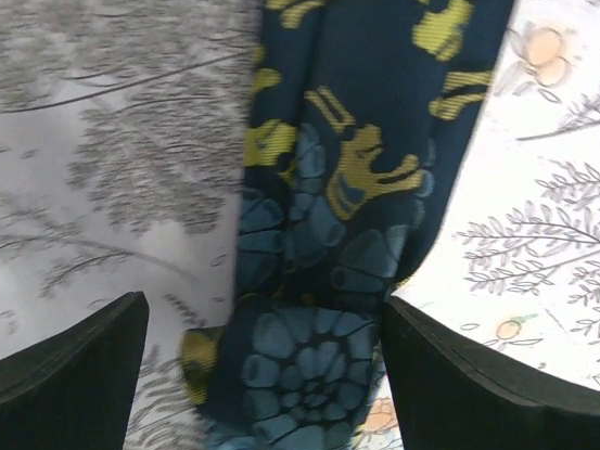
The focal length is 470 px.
fingertips to the fabric at 362,119 along approach axis = 1.8 centimeters
lateral gap to the fabric at 362,119 = right by 2.5 centimeters
